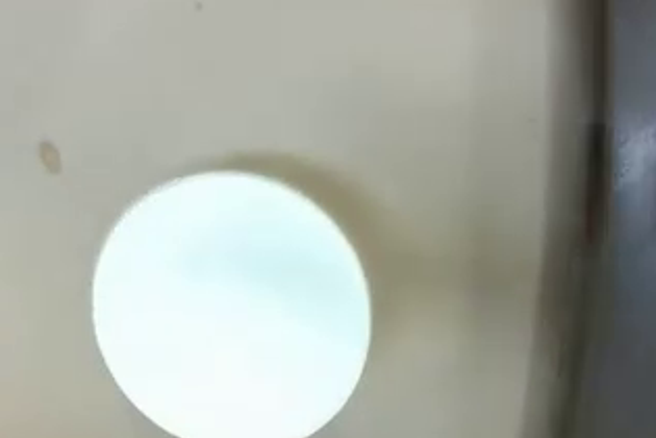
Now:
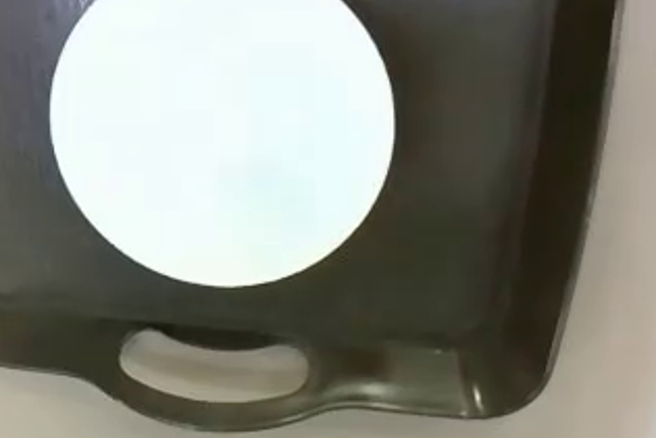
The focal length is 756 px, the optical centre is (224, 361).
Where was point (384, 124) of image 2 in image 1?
out of view
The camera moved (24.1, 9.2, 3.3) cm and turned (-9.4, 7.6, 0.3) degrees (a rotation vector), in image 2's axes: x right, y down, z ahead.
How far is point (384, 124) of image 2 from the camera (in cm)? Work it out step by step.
In image 1: out of view, so can't triangulate
Depth ≈ 23.0 cm
